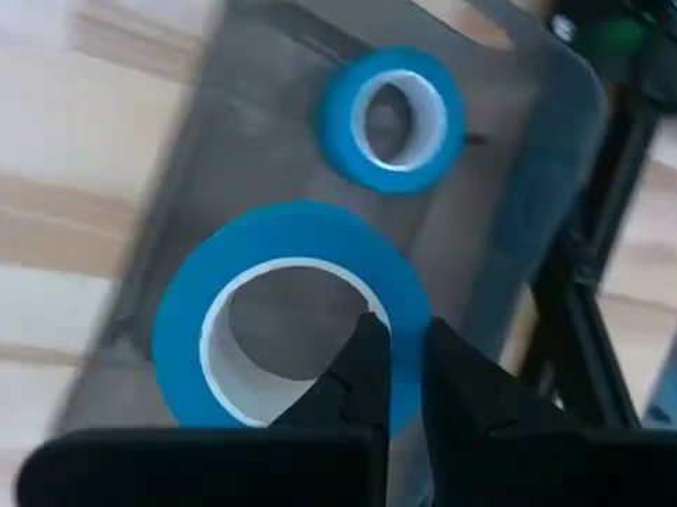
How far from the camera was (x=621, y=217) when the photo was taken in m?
0.269

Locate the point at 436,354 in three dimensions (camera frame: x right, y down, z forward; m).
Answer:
(0.018, 0.018, 0.081)

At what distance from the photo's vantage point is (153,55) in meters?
0.193

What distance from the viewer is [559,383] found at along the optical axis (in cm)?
20.2

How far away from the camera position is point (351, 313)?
0.750 feet

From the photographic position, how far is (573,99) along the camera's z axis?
227 millimetres

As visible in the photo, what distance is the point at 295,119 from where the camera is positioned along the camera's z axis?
215mm

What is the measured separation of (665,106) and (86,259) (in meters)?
0.296

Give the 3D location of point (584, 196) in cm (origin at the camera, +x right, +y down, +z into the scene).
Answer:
(15.0, -3.5, 27.4)

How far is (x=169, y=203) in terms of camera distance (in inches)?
8.27

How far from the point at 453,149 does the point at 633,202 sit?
6.37 inches

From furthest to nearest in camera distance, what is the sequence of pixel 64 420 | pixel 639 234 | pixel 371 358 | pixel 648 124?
1. pixel 639 234
2. pixel 648 124
3. pixel 64 420
4. pixel 371 358

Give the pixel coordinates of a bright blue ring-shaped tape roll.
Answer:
(184, 338)

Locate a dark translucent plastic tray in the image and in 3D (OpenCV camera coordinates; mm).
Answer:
(515, 211), at (97, -23, 248)

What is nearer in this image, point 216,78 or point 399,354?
point 399,354

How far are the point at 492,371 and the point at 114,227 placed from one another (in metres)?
0.183

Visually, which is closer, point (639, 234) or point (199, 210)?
point (199, 210)

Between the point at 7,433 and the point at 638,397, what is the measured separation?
39.8 cm

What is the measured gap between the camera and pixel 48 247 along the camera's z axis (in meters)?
0.201
